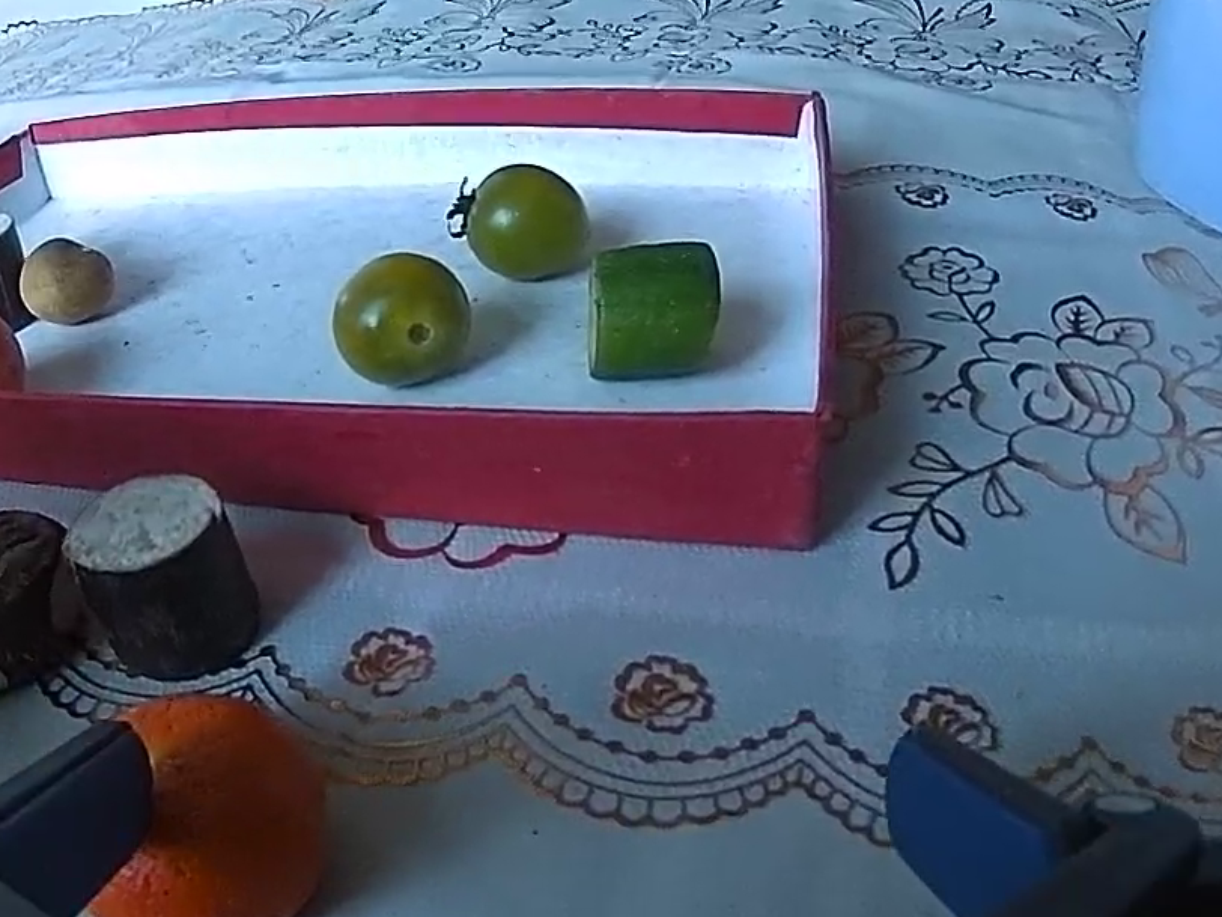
How wide does the hand have to open to take the green slice at pixel (655,292)?

Around 0.030 m, I'd say.

Any idea how far the tray at pixel (237,211) is from the green fruit at pixel (396,312)?

Estimated: 0.156 m.

